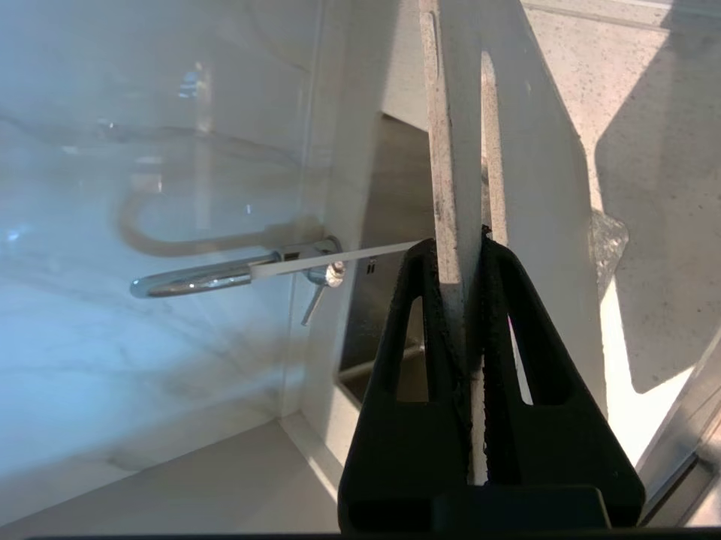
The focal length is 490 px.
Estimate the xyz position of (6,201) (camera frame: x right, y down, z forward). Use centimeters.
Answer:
(-40.1, -7.8, 59.2)

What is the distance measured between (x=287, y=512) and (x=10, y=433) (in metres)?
0.46

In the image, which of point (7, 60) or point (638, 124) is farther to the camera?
point (7, 60)

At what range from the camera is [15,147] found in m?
0.57

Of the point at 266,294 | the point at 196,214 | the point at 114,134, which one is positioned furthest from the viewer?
the point at 266,294

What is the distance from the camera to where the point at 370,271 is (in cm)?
85.3

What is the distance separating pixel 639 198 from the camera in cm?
41.5

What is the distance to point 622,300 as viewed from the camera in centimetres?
44.5

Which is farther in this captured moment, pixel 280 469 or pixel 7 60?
pixel 280 469

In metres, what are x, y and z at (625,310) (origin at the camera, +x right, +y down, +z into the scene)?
(0.257, 0.039, 0.444)

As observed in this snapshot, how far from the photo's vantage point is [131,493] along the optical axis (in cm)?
90.0

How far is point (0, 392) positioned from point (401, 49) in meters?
0.71

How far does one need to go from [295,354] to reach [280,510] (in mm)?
290

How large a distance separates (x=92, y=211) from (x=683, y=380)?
69.9 cm

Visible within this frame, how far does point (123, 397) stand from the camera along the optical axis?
0.83 m

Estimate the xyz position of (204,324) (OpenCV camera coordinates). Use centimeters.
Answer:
(-26.0, 9.2, 84.9)

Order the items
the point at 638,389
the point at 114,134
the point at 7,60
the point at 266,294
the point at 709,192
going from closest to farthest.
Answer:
the point at 709,192 → the point at 638,389 → the point at 7,60 → the point at 114,134 → the point at 266,294

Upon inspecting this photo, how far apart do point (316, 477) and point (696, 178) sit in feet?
2.83

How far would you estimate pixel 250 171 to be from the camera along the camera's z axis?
75.7 cm

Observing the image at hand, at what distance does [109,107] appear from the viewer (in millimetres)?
603

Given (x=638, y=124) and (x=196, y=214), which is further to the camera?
(x=196, y=214)

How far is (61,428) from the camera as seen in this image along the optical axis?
79.6cm

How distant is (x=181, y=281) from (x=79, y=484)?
1.790ft
